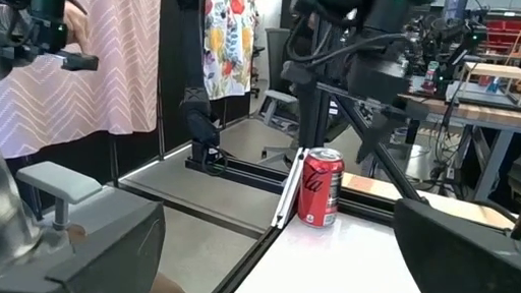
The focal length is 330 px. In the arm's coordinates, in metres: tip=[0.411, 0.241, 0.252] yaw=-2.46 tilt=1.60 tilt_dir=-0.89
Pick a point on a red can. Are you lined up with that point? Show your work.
Red can: at (324, 169)
Going straight down, the gripper lands: below the picture
Offset right in the picture ≈ 0.111 m
Offset up in the picture ≈ 0.378 m
Picture right, in the arm's axes = (cos(yaw), sin(yaw)) = (cos(-2.46), sin(-2.46)) = (-0.777, -0.630)
Picture up, in the arm's axes = (-sin(yaw), cos(yaw)) = (0.630, -0.777)
Move = offset right × picture right + offset up × picture up = 0.111 × (-0.777, -0.630) + 0.378 × (0.630, -0.777) = (0.152, -0.364) m
New position = tip + move = (0.411, 0.241) + (0.152, -0.364) = (0.563, -0.123) m
Distance to move = √(0.152² + (-0.364)²) = 0.394 m
Lined up (within 0.02 m)? 0.394 ≥ 0.02, so no
